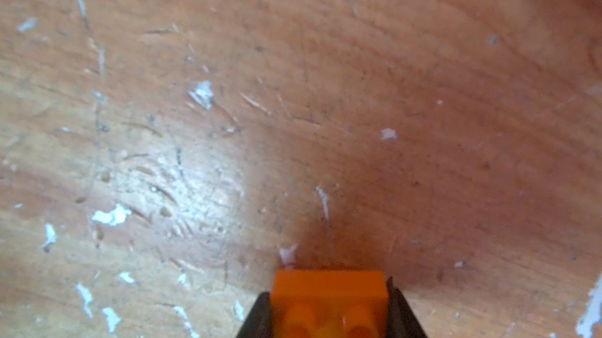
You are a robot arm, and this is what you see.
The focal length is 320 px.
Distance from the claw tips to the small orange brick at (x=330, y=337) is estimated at 1.0 cm.
